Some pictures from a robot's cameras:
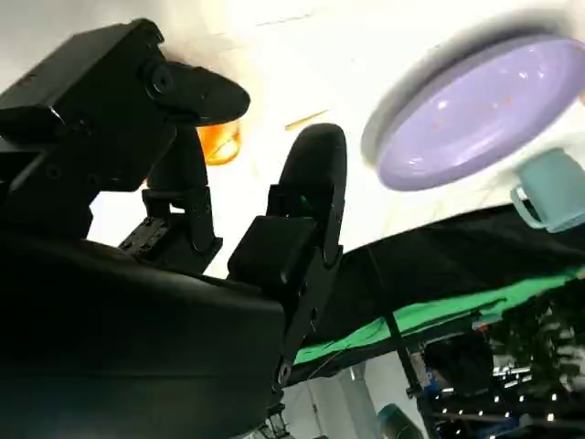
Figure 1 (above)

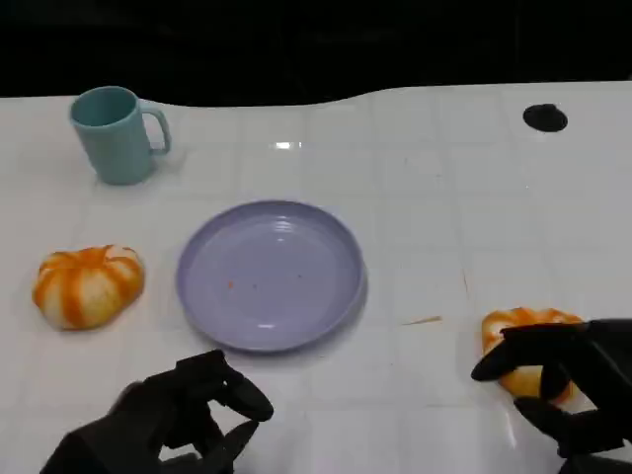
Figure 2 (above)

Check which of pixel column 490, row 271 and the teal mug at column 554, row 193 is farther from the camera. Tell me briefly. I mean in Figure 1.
It would be pixel column 490, row 271.

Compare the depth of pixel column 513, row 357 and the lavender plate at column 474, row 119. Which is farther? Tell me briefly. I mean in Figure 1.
Pixel column 513, row 357 lies farther out.

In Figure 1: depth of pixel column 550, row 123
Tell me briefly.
That's 0.35 m.

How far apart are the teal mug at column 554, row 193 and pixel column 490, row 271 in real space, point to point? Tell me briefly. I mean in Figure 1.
Around 0.49 m, point to point.

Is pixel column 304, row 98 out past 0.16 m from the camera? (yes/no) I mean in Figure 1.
Yes.

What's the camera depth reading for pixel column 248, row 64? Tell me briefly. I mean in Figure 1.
Close to 0.23 m.

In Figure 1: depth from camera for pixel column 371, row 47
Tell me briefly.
Estimated at 0.24 m.

